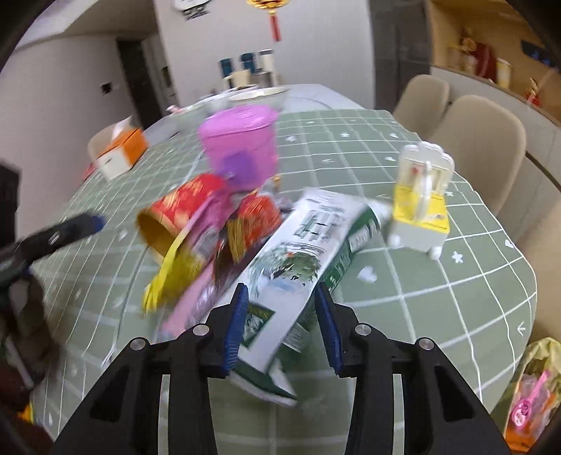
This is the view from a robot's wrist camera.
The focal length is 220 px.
Input: How far is point column 282, row 328 from where the picture was taken?
Output: Close to 103 mm.
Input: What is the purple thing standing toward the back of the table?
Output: A purple plastic container
Input: Where along the depth axis is the glossy foil wrappers @ column 245, row 227, counting from the camera?
Output: Roughly 144 mm from the viewpoint.
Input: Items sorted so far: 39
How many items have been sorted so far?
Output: 39 items
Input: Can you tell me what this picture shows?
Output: A black gripper reaches toward a cluster of shiny wrappers on a table with a green patterned top, with chairs around it.
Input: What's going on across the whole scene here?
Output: A table with a green patterned surface holds a pile of shiny, colourful packaging, along with a purple container and a white and yellow object. Black gripper fingers reach in from the bottom, and another dark mechanical part shows at the left edge. Beige chairs stand around the table, with shelves and a counter along the right side.
Input: What distance separates the green-and-white wrapper @ column 298, row 259 from the camera?
Output: It's roughly 125 mm from the lens.
